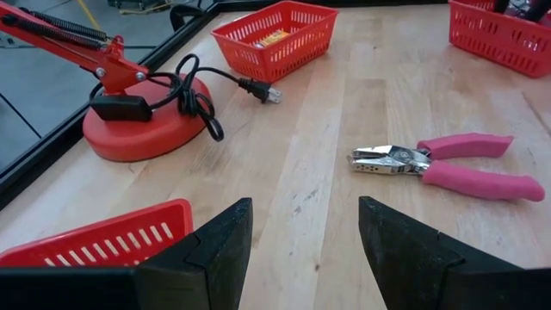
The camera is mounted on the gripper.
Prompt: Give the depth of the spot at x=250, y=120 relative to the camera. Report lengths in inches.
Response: About 12.9 in from the camera.

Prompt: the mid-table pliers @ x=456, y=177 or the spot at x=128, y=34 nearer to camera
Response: The mid-table pliers @ x=456, y=177.

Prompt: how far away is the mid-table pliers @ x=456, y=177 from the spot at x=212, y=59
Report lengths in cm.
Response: Somewhere around 39.3 cm.

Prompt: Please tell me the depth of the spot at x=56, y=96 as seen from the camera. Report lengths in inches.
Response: Estimated at 84.4 in.

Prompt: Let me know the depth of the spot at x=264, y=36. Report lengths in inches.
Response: Close to 18.1 in.

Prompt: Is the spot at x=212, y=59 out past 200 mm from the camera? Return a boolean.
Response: true

